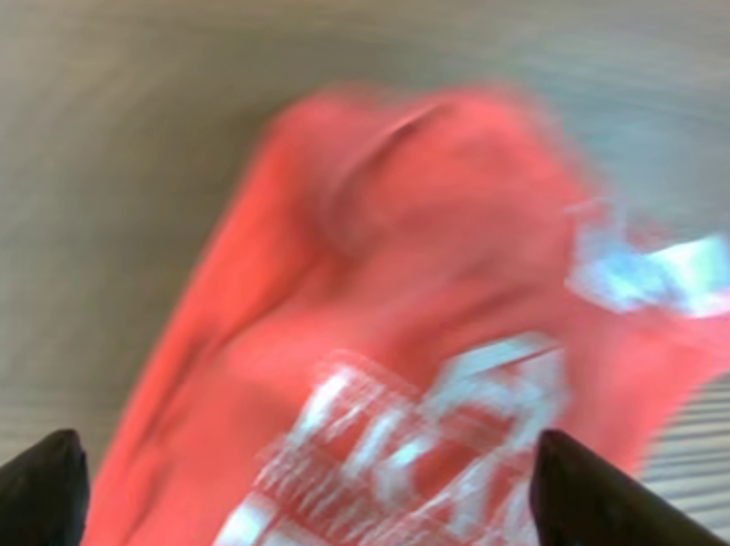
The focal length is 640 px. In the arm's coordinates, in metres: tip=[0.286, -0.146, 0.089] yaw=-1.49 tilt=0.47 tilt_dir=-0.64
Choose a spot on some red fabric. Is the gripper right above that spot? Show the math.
Red fabric: pixel (321, 424)
Spot straight below the gripper: (206, 317)
Gap right in the picture ≈ 0.033 m
Gap up in the picture ≈ -0.032 m
Picture right, in the arm's axes = (cos(yaw), sin(yaw)) = (cos(-1.49), sin(-1.49)) = (0.081, -0.997)
Picture up, in the arm's axes = (-sin(yaw), cos(yaw)) = (0.997, 0.081)
Move = gap right × picture right + gap up × picture up = 0.033 × (0.081, -0.997) + (-0.032) × (0.997, 0.081) = (-0.029, -0.035) m
New position = tip + move = (0.286, -0.146) + (-0.029, -0.035) = (0.257, -0.181) m
Length of the move = √((-0.029)² + (-0.035)²) = 0.045 m
Lined up (within 0.02 m)? 0.045 ≥ 0.02, so no
